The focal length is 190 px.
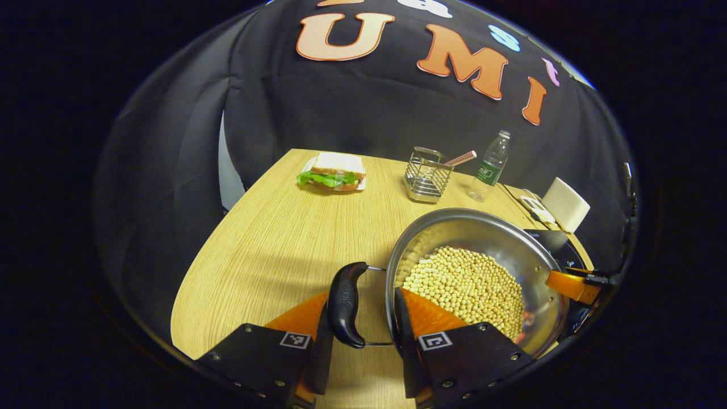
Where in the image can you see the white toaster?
(565, 204)

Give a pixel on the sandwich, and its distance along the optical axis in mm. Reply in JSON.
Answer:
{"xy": [332, 172], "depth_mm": 337}

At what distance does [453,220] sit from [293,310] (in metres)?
0.21

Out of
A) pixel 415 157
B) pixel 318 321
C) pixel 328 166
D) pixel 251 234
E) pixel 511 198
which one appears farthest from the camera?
pixel 511 198

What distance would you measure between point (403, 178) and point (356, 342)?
0.44 m

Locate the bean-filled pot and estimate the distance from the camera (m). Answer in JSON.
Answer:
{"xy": [471, 272], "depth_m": 0.211}

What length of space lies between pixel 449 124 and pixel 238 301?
0.77 m

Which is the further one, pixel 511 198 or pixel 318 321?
pixel 511 198

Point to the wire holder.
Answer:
(427, 176)

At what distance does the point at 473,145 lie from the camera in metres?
0.59

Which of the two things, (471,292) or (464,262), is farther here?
(464,262)

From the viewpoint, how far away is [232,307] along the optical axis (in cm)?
12.9

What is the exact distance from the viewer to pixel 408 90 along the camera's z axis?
475 millimetres

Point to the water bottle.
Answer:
[489,166]

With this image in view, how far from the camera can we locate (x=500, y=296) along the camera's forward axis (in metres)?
0.17

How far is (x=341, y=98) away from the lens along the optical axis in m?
0.51

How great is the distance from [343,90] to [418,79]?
0.26m

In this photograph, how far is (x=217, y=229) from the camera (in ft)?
0.69

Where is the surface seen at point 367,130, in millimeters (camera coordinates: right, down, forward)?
(15, -311, 593)

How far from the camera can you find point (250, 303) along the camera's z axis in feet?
0.46

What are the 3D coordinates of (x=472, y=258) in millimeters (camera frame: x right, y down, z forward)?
(166, 87, 231)

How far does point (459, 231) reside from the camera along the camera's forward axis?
0.23 m

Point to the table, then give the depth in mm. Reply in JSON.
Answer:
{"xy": [272, 238], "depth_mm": 227}
